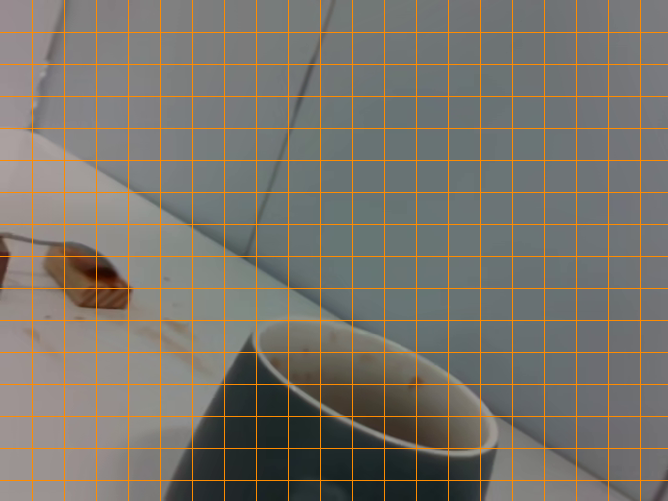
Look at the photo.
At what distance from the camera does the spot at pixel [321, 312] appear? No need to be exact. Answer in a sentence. I'd say 57 centimeters.
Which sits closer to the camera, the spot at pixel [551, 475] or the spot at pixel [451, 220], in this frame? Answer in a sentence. The spot at pixel [551, 475] is closest.
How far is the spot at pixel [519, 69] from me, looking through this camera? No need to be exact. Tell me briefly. About 50 centimeters from the camera.
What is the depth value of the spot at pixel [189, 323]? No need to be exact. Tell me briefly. Depth: 42 centimeters.
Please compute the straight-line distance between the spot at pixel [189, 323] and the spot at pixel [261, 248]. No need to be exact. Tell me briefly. Estimated: 22 centimeters.
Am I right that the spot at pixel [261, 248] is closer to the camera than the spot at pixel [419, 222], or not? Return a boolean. False
